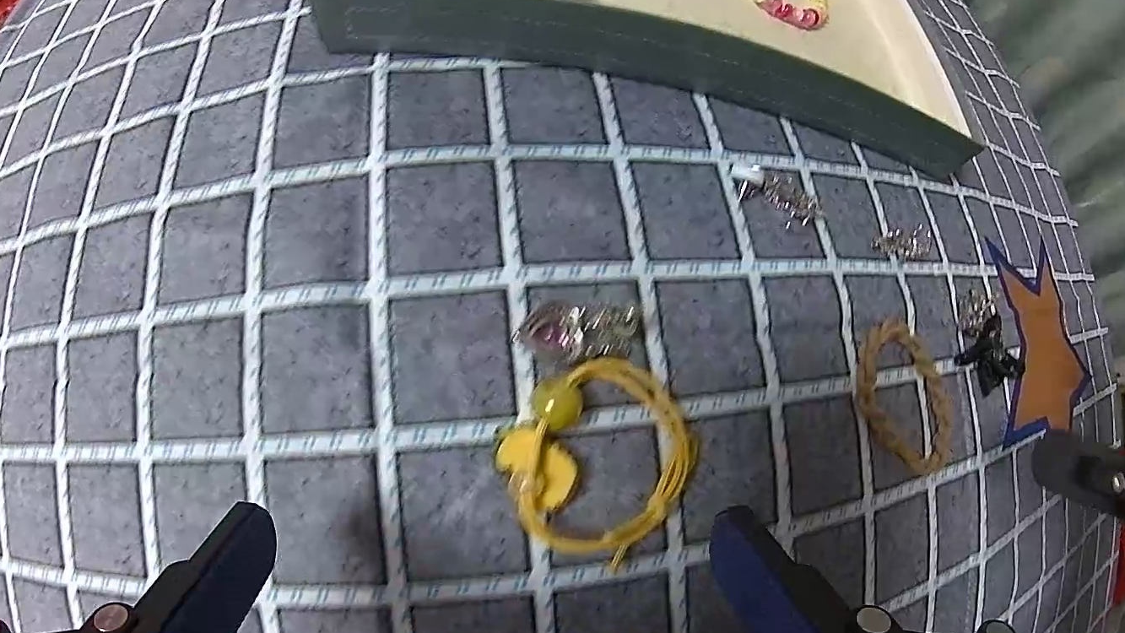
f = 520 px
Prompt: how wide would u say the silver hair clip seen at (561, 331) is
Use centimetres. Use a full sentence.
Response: The breadth of the silver hair clip seen at (561, 331) is about 1.7 centimetres.

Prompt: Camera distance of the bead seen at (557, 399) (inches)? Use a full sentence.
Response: The bead seen at (557, 399) lies at roughly 5.4 inches from the camera.

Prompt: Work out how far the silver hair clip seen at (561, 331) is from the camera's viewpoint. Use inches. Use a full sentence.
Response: The silver hair clip seen at (561, 331) is at a depth of 5.7 inches.

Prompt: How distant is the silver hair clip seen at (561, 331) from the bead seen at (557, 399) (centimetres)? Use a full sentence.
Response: The bead seen at (557, 399) and the silver hair clip seen at (561, 331) sit about 2.1 centimetres from each other.

